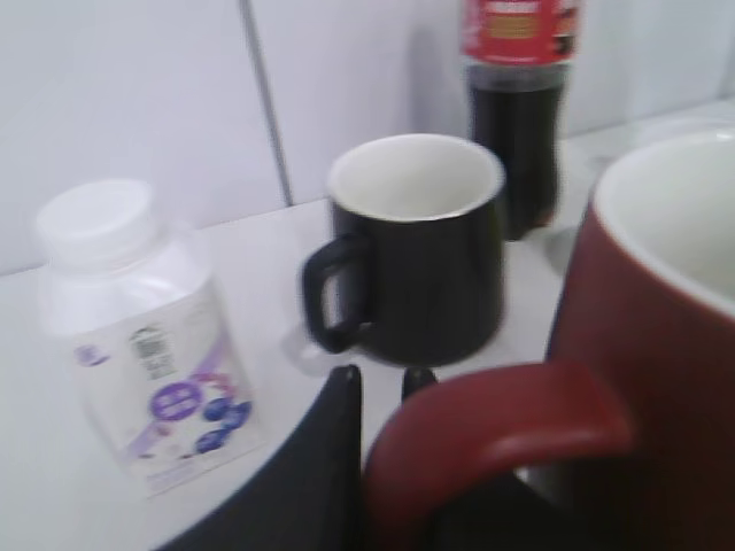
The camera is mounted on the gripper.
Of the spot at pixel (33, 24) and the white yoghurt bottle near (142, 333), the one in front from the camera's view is the white yoghurt bottle near (142, 333).
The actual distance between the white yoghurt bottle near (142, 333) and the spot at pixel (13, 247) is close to 0.232m.
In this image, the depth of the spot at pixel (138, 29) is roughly 0.323m.
